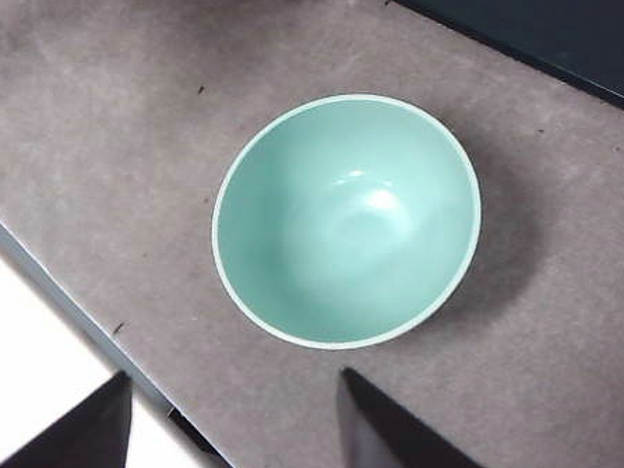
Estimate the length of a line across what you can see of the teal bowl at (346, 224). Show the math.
Physical size ~ 12.2 cm
Edges: (212, 222), (479, 222)
Apparent size = 479 - 212 = 267 px
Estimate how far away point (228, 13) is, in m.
0.411
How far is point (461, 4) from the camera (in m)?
0.346
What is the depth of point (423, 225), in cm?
31.1
